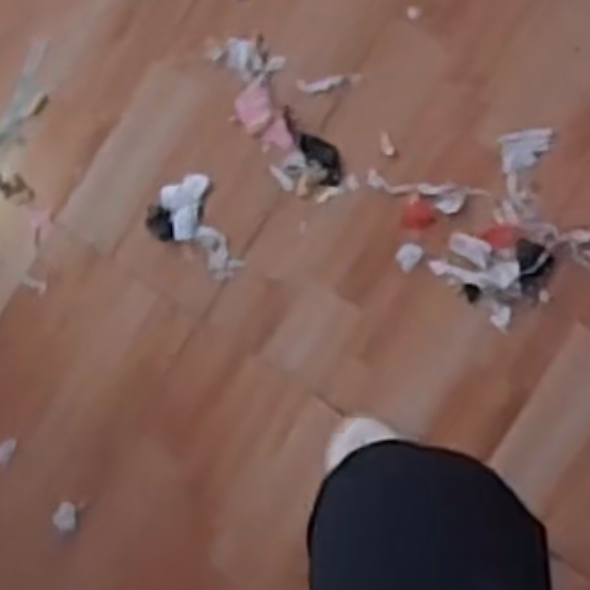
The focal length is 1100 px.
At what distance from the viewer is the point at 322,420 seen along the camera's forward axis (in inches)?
50.98

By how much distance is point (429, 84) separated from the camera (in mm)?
1269

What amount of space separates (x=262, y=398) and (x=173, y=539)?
201 millimetres

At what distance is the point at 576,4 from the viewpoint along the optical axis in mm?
1223

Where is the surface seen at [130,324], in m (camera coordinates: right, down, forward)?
(-0.200, 0.035, 1.348)

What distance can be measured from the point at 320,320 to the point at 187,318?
16.3 centimetres

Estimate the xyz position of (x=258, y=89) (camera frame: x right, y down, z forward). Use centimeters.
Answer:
(-4.3, -24.4, 129.3)

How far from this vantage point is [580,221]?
124.2 centimetres

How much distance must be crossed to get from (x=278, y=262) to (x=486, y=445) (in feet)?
1.04

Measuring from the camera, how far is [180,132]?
1.31 m

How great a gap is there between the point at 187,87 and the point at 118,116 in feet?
0.31

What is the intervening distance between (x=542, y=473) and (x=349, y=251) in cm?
33.2

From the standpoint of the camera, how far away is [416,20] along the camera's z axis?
49.77 inches

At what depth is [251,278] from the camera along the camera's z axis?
1.31 meters

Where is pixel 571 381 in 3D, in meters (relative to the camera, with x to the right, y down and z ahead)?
(0.312, 0.096, 1.250)

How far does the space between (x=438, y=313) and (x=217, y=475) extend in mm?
325

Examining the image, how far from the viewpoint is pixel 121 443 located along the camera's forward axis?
4.450ft

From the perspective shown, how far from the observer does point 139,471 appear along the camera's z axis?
1.35 m
